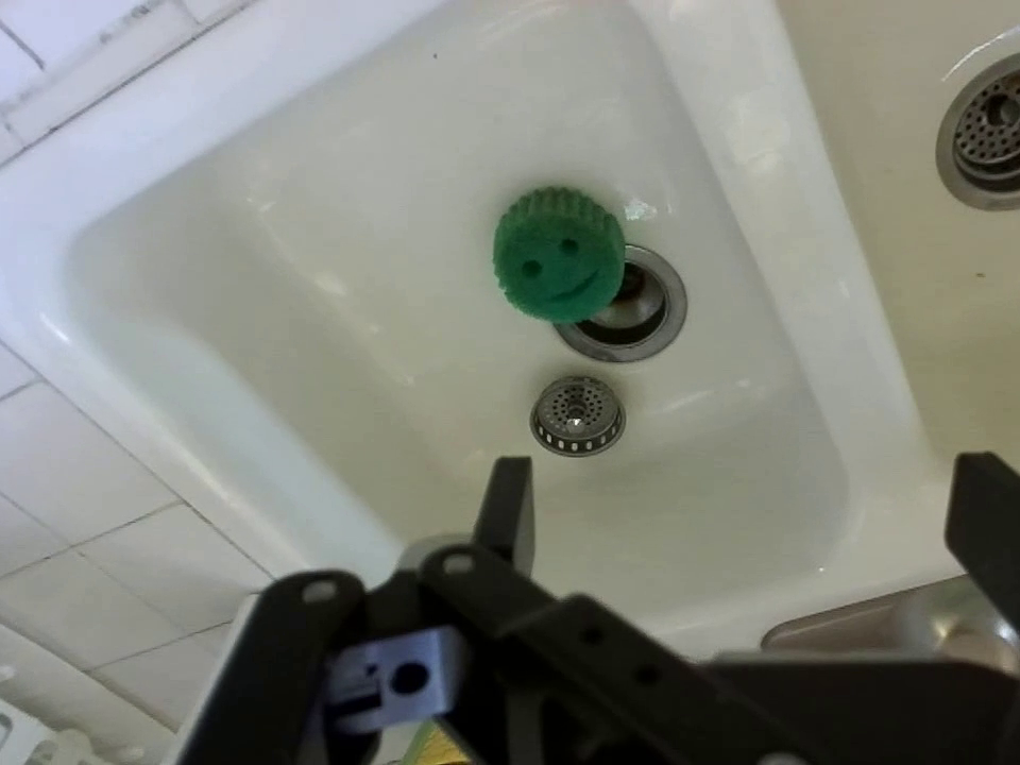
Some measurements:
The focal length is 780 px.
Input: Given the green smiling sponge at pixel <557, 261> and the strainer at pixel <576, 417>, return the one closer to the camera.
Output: the green smiling sponge
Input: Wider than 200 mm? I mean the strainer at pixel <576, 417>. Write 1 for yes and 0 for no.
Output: 0
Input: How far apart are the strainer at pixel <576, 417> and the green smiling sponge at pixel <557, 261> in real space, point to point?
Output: 15.4 cm
